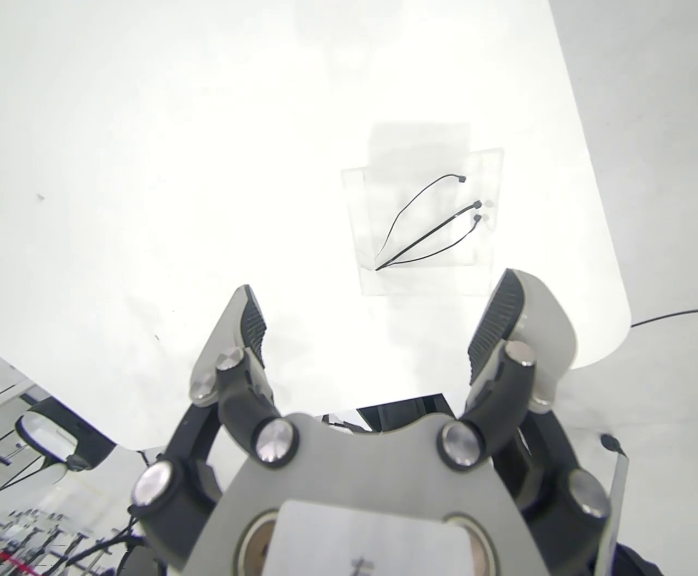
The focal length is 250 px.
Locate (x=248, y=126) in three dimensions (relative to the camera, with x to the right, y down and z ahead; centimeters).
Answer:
(-9.8, -11.5, 19.5)

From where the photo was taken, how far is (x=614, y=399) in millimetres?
1011

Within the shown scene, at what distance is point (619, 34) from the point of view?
0.589m

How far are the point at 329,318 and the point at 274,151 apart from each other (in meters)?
0.168

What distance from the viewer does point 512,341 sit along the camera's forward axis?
78mm

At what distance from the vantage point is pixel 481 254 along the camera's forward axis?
0.199m

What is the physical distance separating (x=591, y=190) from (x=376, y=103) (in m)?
0.159

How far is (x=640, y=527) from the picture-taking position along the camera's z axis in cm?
132.8

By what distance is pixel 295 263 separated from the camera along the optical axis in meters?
0.243

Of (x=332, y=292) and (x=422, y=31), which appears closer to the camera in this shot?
(x=422, y=31)

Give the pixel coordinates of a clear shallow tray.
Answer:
(359,240)

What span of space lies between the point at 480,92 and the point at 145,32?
0.249 metres

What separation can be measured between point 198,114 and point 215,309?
207 mm

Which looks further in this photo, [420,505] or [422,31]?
[422,31]

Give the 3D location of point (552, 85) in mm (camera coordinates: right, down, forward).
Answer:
(110, -111, 147)

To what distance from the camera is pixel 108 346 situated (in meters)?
0.385

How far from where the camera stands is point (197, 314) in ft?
1.009

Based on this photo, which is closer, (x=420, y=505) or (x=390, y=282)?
(x=420, y=505)
